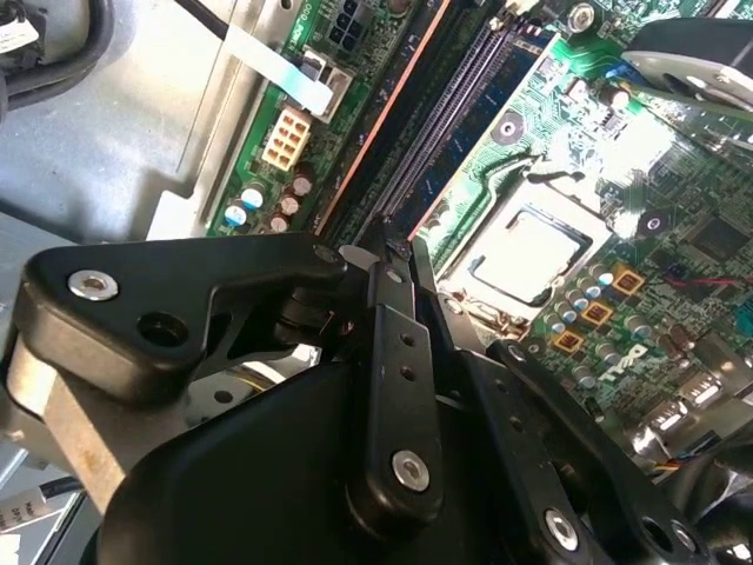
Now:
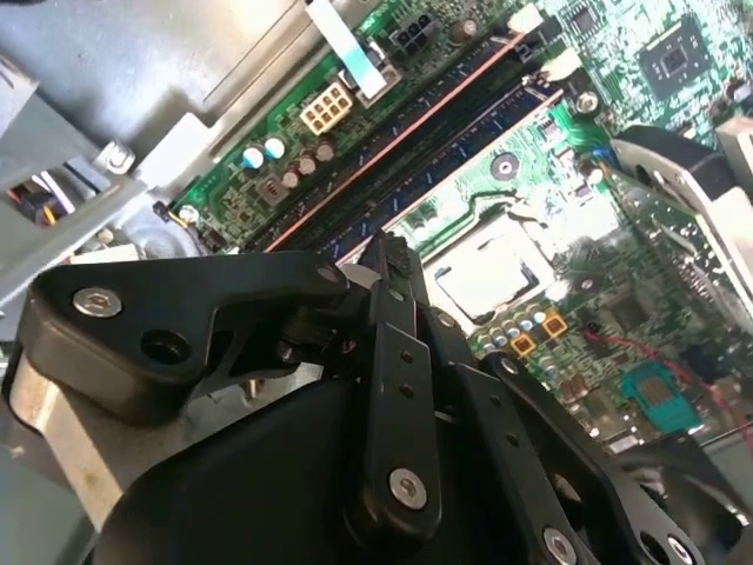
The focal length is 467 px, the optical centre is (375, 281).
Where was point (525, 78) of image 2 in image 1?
[493, 21]
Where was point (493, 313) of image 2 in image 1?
[550, 290]
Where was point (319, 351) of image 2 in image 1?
moved
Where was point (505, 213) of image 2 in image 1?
[525, 178]
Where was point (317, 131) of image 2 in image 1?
[285, 166]
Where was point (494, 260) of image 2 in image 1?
[531, 233]
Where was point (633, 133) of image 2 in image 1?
[650, 35]
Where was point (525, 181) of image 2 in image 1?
[536, 135]
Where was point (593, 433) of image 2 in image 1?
[713, 388]
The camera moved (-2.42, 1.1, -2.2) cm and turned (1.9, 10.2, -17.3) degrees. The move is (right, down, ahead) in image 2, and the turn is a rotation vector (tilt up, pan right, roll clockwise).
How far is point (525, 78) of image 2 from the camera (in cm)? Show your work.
Same point in image 1: (493, 21)
Lens distortion: small
Without the rotation = (493, 21) rotated by (-1.9, -10.2, 17.3) degrees = (472, 83)
Shift in x = 472 - 525 = -53 px
Pixels from centre = 472 - 375 = 97 px
Depth = (focal length × move right - pixels from centre × move ahead) / shift = (467 × (-2.42) - 97 × (-2.2)) / (-53) = (-1130.14 - (-213.4)) / (-53) = -916.74 / (-53) = 17.3 cm
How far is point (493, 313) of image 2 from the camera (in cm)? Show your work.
Same point in image 1: (550, 290)
Lens distortion: small
Without the rotation = (550, 290) rotated by (-1.9, -10.2, 17.3) degrees = (450, 342)
Shift in x = 450 - 493 = -43 px
Pixels from centre = 450 - 375 = 75 px
Depth = (focal length × move right - pixels from centre × move ahead) / shift = (467 × (-2.42) - 75 × (-2.2)) / (-43) = (-1130.14 - (-165)) / (-43) = -965.14 / (-43) = 22.4 cm
